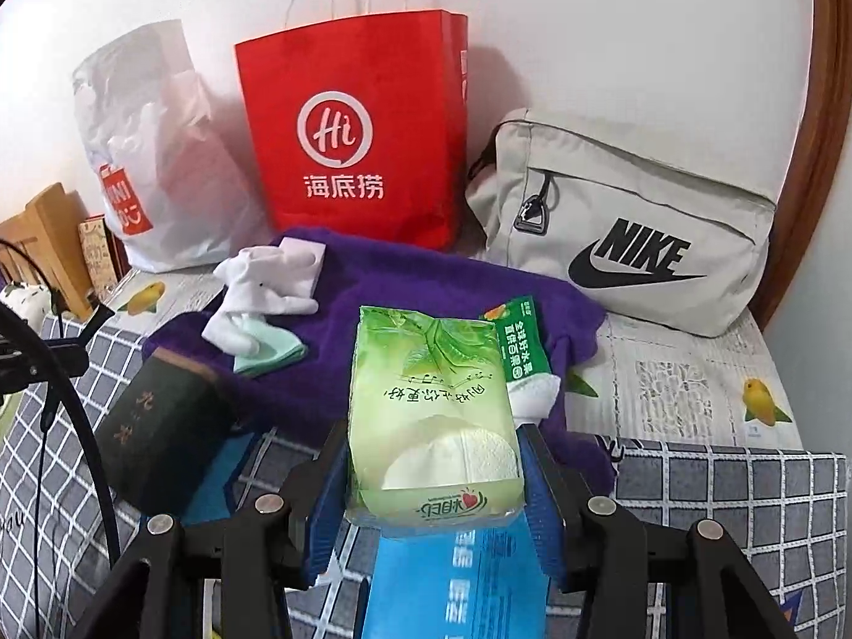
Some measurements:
the green tissue pack seen at [429, 403] aperture needed ... 5.0 centimetres
depth of the red paper bag seen at [361, 131] ... 33.2 centimetres
range to the grey Nike bag seen at [626, 224] ... 31.3 centimetres
estimated 3D distance, the blue tissue pack seen at [453, 613] to the green tissue pack seen at [429, 403] ... 11.1 centimetres
